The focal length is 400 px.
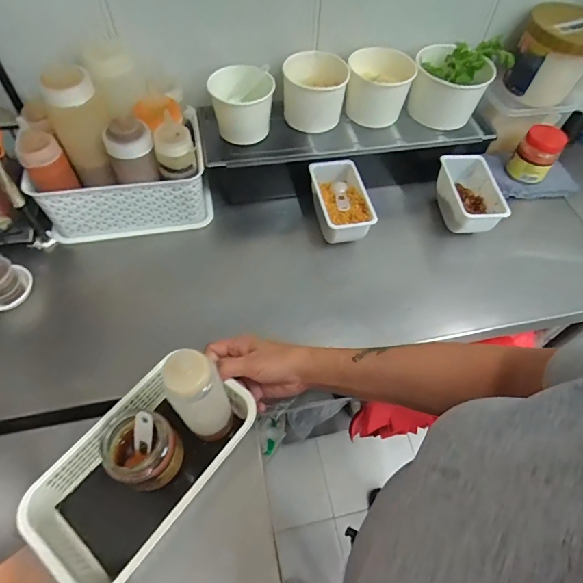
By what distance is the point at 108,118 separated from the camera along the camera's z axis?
0.535 metres

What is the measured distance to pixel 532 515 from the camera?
204 mm

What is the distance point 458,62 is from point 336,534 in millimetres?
1149

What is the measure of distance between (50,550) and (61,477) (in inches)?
2.66

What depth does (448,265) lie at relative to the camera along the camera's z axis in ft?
2.055

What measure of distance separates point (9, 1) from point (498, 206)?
71.3 cm

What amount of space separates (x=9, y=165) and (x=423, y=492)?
600mm

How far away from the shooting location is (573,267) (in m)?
0.633

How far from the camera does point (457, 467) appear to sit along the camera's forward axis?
255 millimetres

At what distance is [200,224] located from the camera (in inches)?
25.25

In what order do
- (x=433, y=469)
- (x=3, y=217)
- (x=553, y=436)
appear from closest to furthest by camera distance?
(x=553, y=436) → (x=433, y=469) → (x=3, y=217)

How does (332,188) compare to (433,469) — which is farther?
(332,188)

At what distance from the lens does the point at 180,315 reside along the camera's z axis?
2.183 feet

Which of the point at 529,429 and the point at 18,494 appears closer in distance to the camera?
the point at 529,429

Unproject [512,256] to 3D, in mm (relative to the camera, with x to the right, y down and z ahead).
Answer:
(355, -57, 641)

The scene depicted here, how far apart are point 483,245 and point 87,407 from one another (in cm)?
62.1

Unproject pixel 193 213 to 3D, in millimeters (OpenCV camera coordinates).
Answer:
(-154, -123, 628)

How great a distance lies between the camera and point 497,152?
0.742 m

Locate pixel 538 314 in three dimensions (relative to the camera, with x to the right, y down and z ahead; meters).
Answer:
(0.361, 0.034, 0.582)

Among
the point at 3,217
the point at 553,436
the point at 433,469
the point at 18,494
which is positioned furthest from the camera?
the point at 3,217

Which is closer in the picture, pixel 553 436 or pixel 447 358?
pixel 553 436

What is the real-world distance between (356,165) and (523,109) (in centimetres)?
31.6

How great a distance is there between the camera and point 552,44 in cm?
63.0
